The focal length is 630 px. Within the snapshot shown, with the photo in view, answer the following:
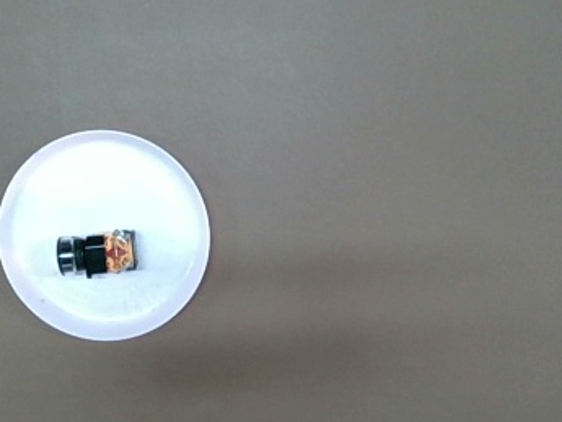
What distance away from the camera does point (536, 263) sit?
0.600 m

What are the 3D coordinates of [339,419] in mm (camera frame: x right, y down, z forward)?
(55, 197, 590)

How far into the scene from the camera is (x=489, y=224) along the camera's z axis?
59.2 centimetres

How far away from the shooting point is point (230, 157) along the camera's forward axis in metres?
0.561

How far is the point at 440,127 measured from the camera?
1.902ft

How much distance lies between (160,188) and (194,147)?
0.154 ft

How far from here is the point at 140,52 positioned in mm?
544

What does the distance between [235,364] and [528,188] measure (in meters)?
0.309

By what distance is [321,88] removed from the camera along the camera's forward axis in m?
0.565

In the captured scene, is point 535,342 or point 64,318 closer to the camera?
point 64,318

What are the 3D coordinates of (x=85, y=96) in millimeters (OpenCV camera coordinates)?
(-171, -99, 542)

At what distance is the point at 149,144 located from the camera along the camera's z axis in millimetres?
537

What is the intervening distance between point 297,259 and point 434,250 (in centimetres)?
12.5

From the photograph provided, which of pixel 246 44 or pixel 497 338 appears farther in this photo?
pixel 497 338

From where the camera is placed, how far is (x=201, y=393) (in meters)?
0.574

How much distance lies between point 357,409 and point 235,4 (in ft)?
1.255

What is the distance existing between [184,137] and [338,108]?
13.7cm

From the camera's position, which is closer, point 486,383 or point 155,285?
point 155,285

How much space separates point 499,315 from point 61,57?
0.457 m

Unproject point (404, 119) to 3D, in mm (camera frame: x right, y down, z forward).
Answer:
(107, -79, 576)

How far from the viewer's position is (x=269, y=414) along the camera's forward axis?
583 millimetres
